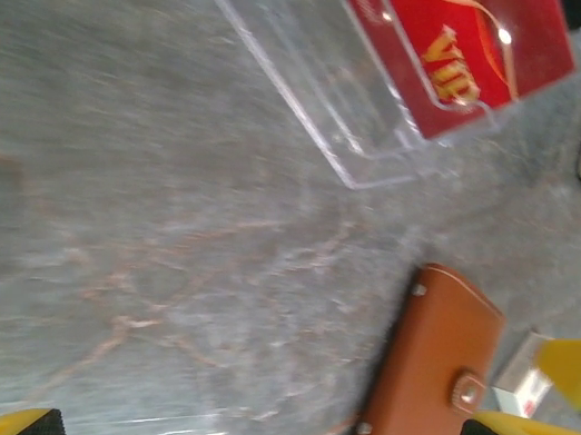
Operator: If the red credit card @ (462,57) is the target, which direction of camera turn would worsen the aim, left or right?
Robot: left
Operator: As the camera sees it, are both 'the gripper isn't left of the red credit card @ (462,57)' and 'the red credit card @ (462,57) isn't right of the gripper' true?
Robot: no
